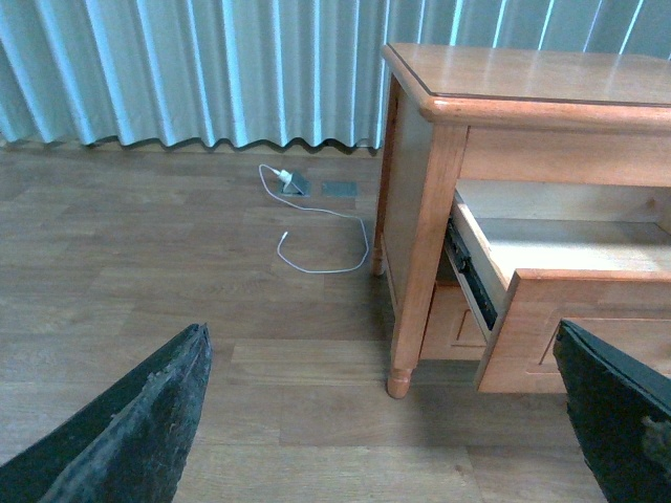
Q: closer one? point 466,454 / point 349,387
A: point 466,454
Q: closer one? point 213,378 / point 90,411
A: point 90,411
Q: closer one? point 386,209 / point 580,260
A: point 580,260
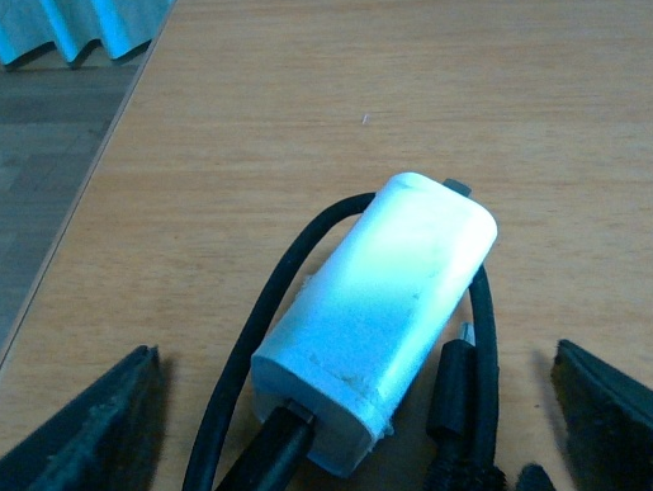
Q: closer one? point 122,317 / point 278,69
A: point 122,317
Q: closer one? point 381,305 / point 252,199
A: point 381,305
Q: closer one? point 37,151 / point 417,314
A: point 417,314
